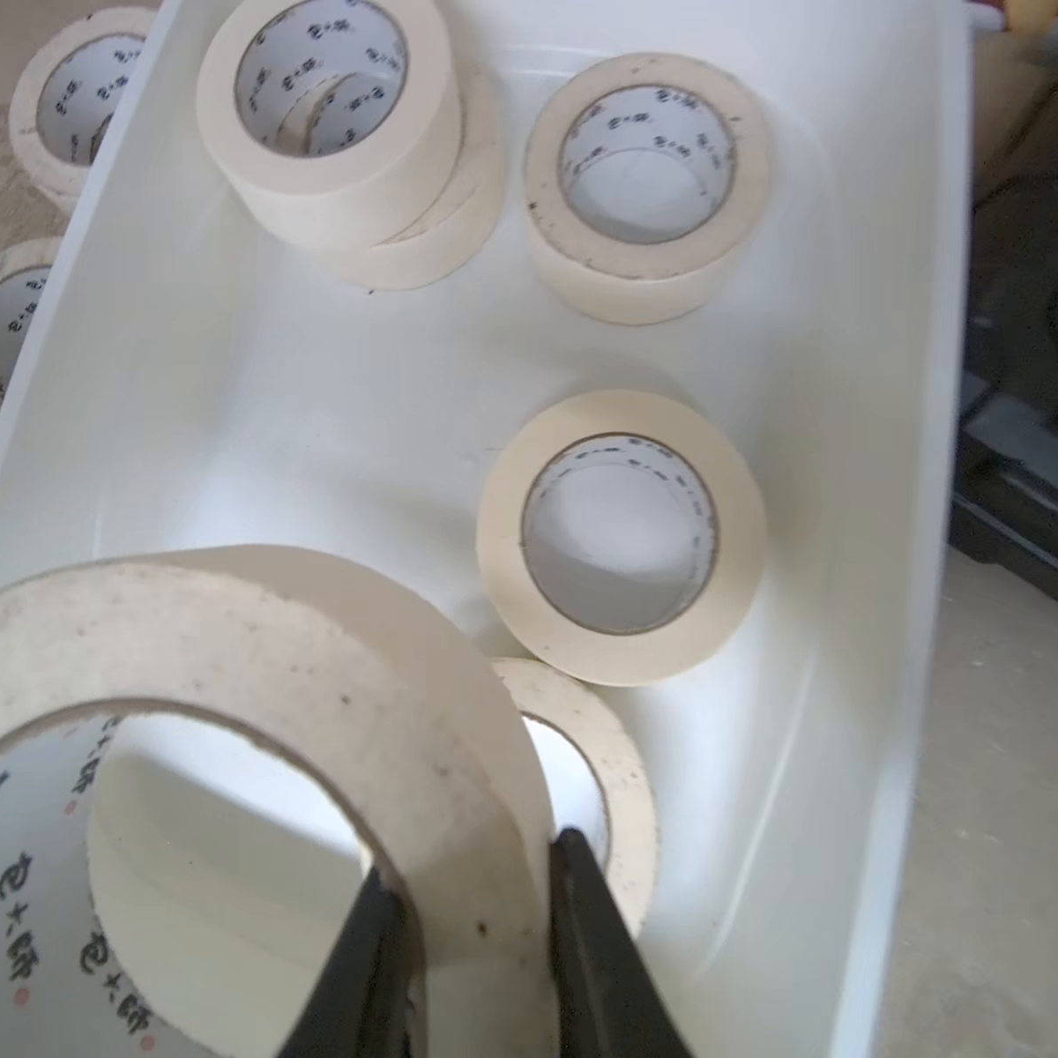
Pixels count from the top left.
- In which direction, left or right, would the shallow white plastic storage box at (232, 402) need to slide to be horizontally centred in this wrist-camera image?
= right
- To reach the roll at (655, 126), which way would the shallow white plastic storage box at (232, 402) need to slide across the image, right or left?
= right
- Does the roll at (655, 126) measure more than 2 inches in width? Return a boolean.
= True
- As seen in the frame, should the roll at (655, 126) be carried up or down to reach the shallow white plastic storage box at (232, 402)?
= down
